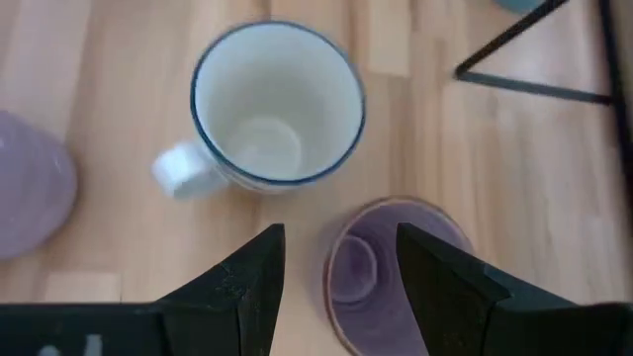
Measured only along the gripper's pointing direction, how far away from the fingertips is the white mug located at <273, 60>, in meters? about 0.100 meters
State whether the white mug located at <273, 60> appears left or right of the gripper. left
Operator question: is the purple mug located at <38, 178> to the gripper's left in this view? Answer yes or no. yes
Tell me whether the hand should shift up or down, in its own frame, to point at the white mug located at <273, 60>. up
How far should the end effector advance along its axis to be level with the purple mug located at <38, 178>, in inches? about 2.6 inches
